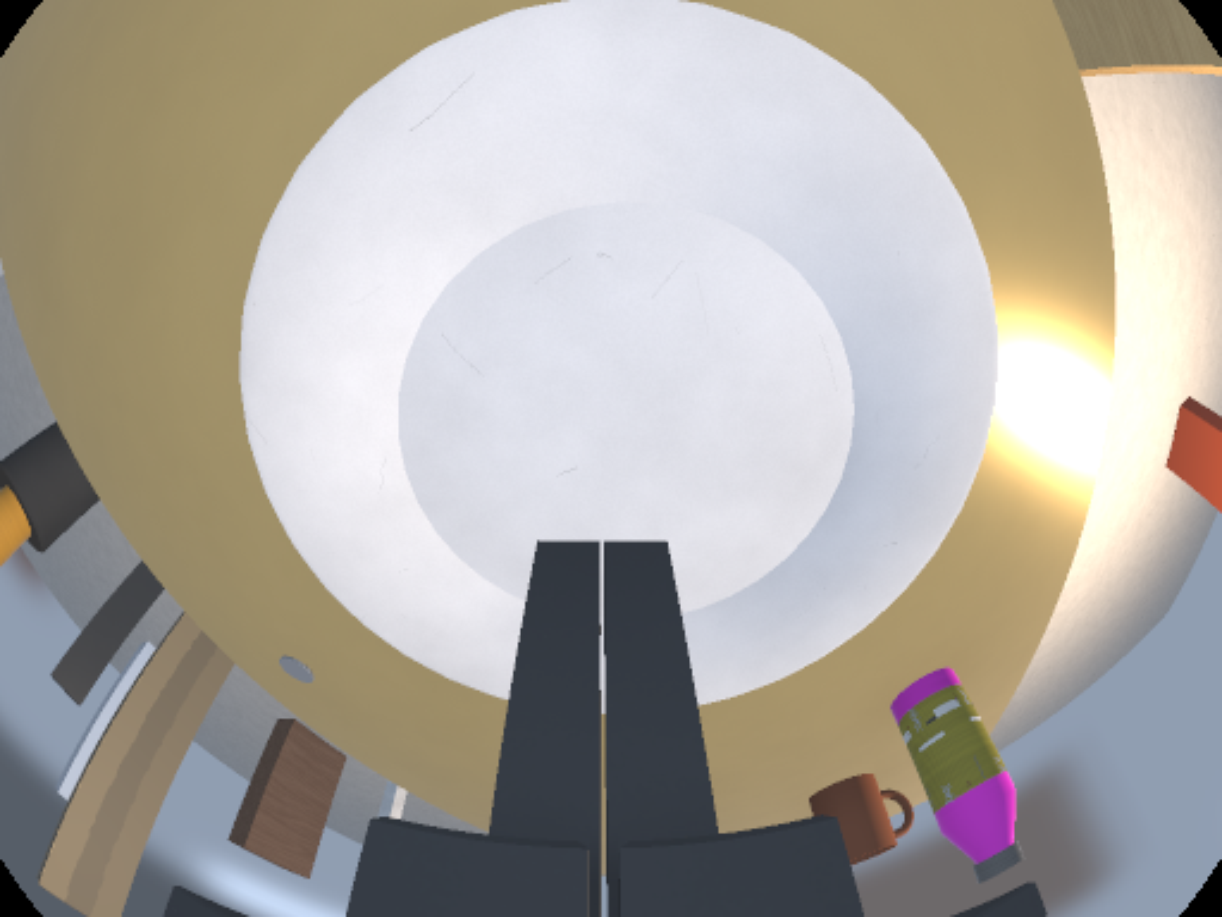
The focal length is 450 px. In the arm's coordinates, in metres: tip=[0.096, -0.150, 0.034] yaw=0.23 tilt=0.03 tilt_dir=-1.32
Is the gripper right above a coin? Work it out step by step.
Coin: at (297, 669)
Spot straight below the gripper: (602, 445)
Gap right in the image ≈ -0.181 m
Gap up in the image ≈ -0.148 m
Image right, in the arm's axes = (cos(yaw), sin(yaw)) = (cos(0.23), sin(0.23)) = (0.974, 0.228)
Image up, in the arm's axes = (-sin(yaw), cos(yaw)) = (-0.228, 0.974)
Move = gap right × image right + gap up × image up = -0.181 × (0.974, 0.228) + (-0.148) × (-0.228, 0.974) = (-0.143, -0.185) m
New position = tip + move = (0.096, -0.150) + (-0.143, -0.185) = (-0.047, -0.335) m
Distance to move = √((-0.143)² + (-0.185)²) = 0.234 m
Lined up (within 0.02 m)? 0.234 ≥ 0.02, so no
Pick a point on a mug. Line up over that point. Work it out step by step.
Mug: at (862, 815)
Spot straight below the gripper: (602, 445)
Gap right in the image ≈ 0.224 m
Gap up in the image ≈ -0.337 m
Image right, in the arm's axes = (cos(yaw), sin(yaw)) = (cos(0.23), sin(0.23)) = (0.974, 0.228)
Image up, in the arm's axes = (-sin(yaw), cos(yaw)) = (-0.228, 0.974)
Move = gap right × image right + gap up × image up = 0.224 × (0.974, 0.228) + (-0.337) × (-0.228, 0.974) = (0.295, -0.277) m
New position = tip + move = (0.096, -0.150) + (0.295, -0.277) = (0.391, -0.427) m
Distance to move = √(0.295² + (-0.277)²) = 0.405 m
Lined up before the move (within 0.02 m)? 0.405 ≥ 0.02, so no
